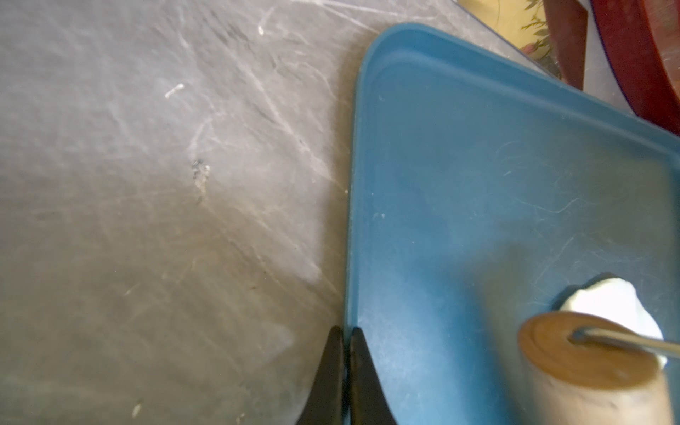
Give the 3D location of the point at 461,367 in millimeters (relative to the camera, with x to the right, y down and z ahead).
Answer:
(58, 73, 115)

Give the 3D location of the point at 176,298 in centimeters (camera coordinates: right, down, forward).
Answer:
(-5.6, 2.9, 8.0)

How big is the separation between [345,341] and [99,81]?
0.12 meters

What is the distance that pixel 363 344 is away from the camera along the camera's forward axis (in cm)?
8.3

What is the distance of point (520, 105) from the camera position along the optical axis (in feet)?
0.47

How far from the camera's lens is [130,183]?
0.252ft

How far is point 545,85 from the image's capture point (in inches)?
5.63

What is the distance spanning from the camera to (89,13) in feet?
0.25

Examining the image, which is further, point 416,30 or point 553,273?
point 553,273

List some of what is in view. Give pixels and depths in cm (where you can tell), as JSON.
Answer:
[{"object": "wooden roller", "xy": [588, 353]}, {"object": "blue board", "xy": [478, 165], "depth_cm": 12.7}]

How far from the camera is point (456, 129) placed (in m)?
0.12

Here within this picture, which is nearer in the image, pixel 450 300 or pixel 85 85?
pixel 85 85

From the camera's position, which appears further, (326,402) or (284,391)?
(284,391)

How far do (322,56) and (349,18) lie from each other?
24 millimetres

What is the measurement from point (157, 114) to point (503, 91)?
0.560ft

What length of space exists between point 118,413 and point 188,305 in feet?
0.11

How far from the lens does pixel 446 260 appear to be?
0.12 meters

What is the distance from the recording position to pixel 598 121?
0.17 meters
